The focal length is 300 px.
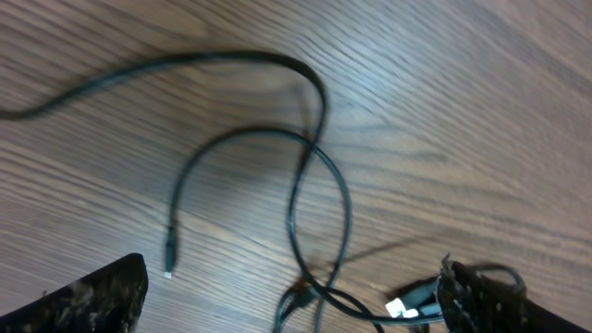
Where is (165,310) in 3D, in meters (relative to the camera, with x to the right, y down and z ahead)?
(-0.109, 0.118, 0.246)

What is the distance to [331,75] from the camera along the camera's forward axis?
199 mm

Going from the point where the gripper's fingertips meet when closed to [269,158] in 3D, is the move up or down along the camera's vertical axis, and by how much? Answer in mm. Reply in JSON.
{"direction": "up", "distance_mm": 40}

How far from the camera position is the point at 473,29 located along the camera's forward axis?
198mm

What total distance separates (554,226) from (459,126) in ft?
0.446

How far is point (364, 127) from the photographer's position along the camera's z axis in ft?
0.696

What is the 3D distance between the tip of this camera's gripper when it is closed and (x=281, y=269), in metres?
0.157

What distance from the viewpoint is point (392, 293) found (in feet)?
0.863

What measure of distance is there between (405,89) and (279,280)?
0.579 ft

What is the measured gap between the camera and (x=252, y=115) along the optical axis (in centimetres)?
20.2

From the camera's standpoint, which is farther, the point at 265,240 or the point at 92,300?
the point at 265,240

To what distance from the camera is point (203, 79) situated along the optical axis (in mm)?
192

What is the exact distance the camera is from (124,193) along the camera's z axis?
0.693ft

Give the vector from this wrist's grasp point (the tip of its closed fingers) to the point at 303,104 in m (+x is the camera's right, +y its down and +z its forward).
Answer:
(0.006, -0.077, 0.108)

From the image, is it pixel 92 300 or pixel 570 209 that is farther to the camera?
pixel 570 209

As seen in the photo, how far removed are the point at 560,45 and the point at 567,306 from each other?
247mm

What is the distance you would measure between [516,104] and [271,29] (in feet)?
0.602

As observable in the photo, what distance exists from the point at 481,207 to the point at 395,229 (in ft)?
0.240

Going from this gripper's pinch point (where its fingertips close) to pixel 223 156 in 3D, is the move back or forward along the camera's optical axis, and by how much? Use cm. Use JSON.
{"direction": "forward", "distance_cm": 11.4}

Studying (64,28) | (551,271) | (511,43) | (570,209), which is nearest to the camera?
(64,28)

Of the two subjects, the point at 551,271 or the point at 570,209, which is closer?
the point at 570,209

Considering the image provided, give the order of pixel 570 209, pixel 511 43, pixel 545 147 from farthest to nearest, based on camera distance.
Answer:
pixel 570 209
pixel 545 147
pixel 511 43

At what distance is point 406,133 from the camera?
0.712 feet

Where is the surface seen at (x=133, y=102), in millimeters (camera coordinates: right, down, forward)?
(-105, -42, 193)

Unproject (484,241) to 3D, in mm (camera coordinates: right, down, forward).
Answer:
(160, 63, 254)

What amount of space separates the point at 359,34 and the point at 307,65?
0.126 ft

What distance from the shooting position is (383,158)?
22.1cm
